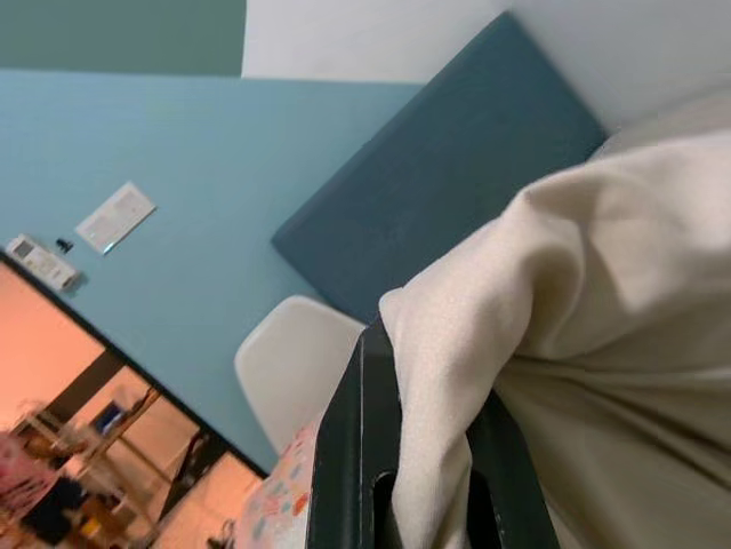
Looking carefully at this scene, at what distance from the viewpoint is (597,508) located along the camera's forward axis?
94 mm

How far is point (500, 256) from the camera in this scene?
0.245 ft

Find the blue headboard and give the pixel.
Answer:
(457,172)

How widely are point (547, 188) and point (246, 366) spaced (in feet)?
3.389

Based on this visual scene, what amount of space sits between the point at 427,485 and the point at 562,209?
0.053 meters

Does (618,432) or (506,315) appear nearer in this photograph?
(506,315)

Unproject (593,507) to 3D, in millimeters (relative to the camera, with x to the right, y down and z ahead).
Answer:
(46, 49, 94)

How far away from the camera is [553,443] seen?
0.095 metres

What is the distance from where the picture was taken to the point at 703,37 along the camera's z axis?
0.837 metres

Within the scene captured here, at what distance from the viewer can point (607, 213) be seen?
0.275 ft

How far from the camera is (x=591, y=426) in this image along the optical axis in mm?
99

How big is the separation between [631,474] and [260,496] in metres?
0.902

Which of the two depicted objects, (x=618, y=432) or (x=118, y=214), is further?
(x=118, y=214)

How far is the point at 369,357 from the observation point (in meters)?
0.078

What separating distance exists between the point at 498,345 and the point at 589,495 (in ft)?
0.163

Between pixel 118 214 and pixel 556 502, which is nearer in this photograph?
pixel 556 502

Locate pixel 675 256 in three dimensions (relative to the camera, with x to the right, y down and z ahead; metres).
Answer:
(0.054, -0.002, 0.081)

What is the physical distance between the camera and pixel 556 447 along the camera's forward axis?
9.6cm
